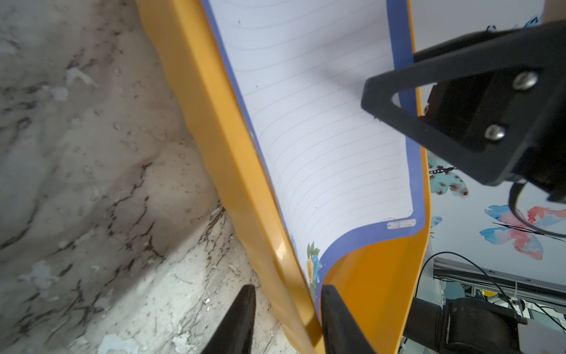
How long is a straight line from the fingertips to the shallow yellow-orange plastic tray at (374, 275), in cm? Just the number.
16.4

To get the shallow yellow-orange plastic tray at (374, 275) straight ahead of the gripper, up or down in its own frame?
down

